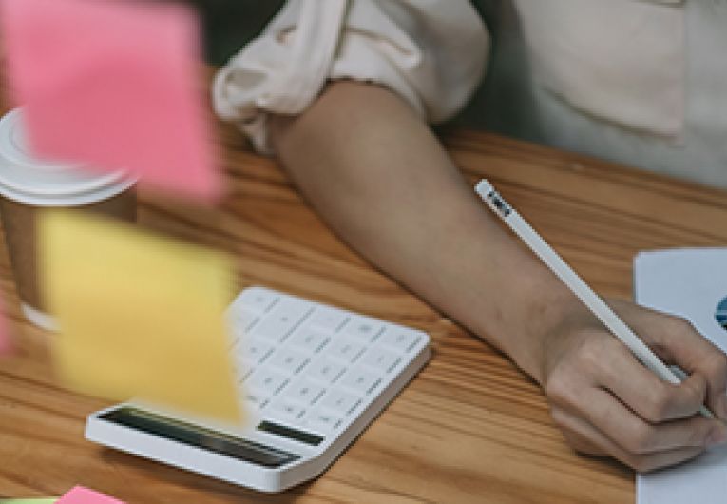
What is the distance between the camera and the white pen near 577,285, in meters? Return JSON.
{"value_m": 0.801}
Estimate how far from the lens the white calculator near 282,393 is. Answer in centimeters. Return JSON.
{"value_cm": 83.3}
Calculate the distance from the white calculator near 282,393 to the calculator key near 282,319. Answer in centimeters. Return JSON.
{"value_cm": 5.0}
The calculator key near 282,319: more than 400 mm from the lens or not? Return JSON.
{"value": true}
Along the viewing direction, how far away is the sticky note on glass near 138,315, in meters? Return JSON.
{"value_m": 0.872}
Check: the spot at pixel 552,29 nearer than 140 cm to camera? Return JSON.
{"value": true}
